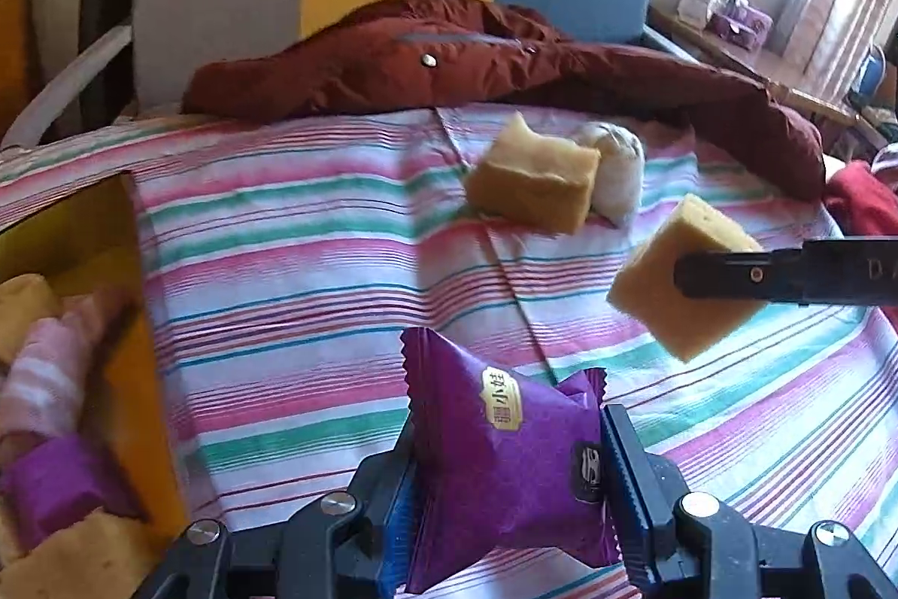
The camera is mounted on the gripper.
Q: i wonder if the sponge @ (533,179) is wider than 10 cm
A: no
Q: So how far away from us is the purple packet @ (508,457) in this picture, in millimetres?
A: 91 mm
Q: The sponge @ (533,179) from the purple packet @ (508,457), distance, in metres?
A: 0.211 m
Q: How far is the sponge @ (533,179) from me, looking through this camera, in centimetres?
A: 27.6 cm
